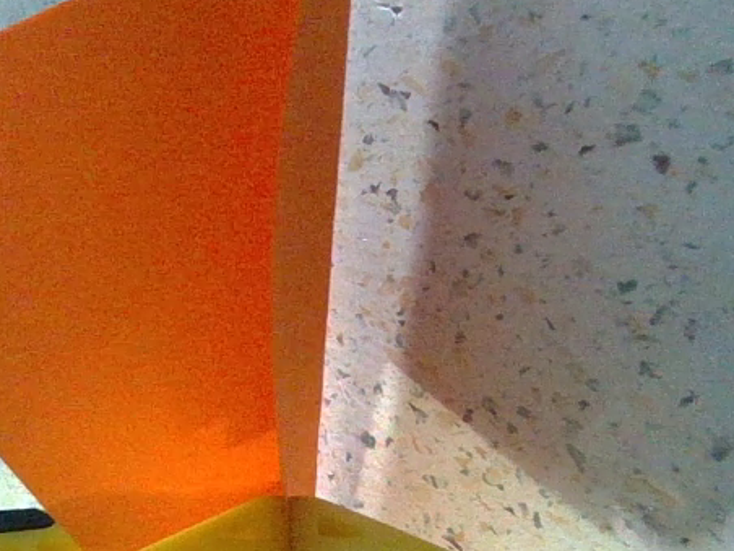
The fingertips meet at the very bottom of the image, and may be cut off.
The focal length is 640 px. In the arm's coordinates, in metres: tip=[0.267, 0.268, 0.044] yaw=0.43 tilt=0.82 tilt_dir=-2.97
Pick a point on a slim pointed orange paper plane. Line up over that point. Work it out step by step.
Slim pointed orange paper plane: at (82, 210)
Going straight down, the gripper lands at: (430, 446)
Gap right in the picture: about -0.019 m
Gap up in the picture: about 0.047 m
Picture right, in the arm's axes = (cos(yaw), sin(yaw)) = (cos(0.43), sin(0.43)) = (0.909, 0.417)
Picture up, in the arm's axes = (-sin(yaw), cos(yaw)) = (-0.417, 0.909)
Move = gap right * picture right + gap up * picture up = -0.019 * (0.909, 0.417) + 0.047 * (-0.417, 0.909) = (-0.037, 0.035) m
Target = tip + move = (0.267, 0.268) + (-0.037, 0.035) = (0.230, 0.303) m
Length of the move = sqrt((-0.037)^2 + 0.035^2) = 0.051 m
Lined up before moving (within 0.02 m)? 0.051 >= 0.02, so no
